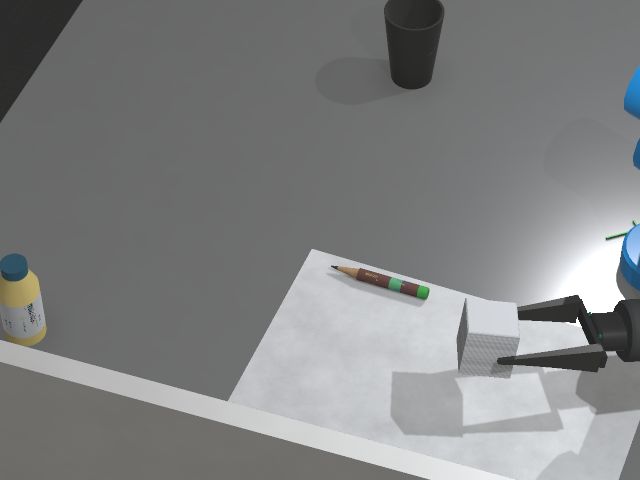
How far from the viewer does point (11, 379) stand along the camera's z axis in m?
1.422

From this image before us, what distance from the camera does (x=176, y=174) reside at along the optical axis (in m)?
2.271

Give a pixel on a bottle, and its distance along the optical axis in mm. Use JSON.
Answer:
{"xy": [20, 302], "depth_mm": 2028}

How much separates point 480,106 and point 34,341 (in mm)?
661

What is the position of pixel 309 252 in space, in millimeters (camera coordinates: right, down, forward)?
(-12, 15, 2180)

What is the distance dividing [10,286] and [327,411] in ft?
1.228

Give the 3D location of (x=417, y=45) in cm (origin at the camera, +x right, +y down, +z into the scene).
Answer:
(12.3, -24.5, 231.2)

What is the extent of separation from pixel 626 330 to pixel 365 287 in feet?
1.223

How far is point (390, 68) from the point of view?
237.8 centimetres

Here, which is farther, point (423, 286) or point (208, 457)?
point (423, 286)

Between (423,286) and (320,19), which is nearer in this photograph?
(423,286)

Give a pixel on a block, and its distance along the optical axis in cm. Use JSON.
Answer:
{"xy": [487, 337], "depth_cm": 182.7}

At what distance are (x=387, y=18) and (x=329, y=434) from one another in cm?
103.8

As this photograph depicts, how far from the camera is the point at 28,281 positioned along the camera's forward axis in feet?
6.643

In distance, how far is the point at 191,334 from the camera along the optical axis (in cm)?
209.4

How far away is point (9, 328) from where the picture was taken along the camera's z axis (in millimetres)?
2064

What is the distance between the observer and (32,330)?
206.7cm

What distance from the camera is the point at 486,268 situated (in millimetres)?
2162
